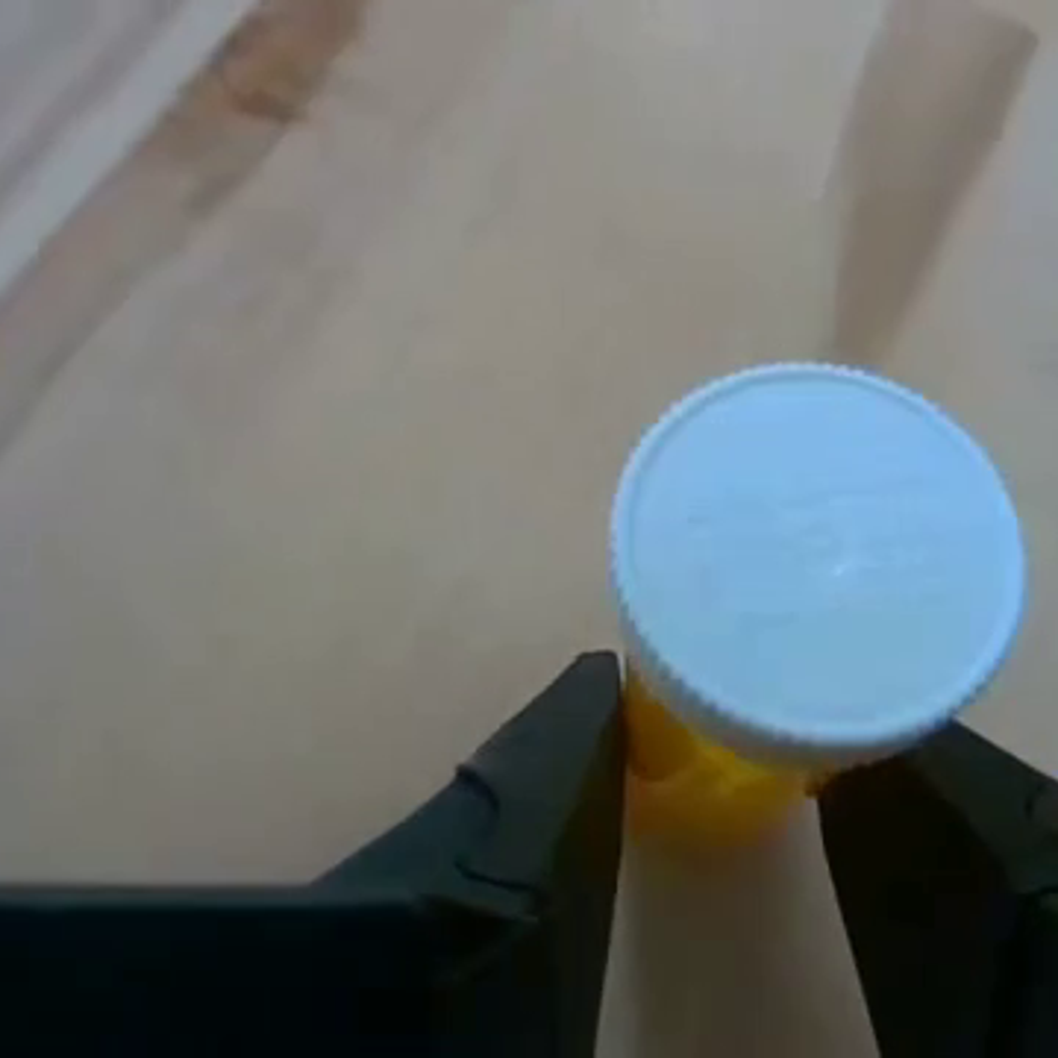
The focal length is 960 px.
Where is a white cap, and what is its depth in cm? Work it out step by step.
Location: (818, 553)
Edges: (612, 565), (1024, 565)
Size in pixels = 1024 − 612 = 412 px
Actual size ≈ 2.9 cm
Depth = focal length × actual size / size in pixels = 960 × 2.9 / 412 = 6.8 cm
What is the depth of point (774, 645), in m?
0.063
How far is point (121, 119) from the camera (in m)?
0.135
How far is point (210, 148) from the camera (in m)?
0.138
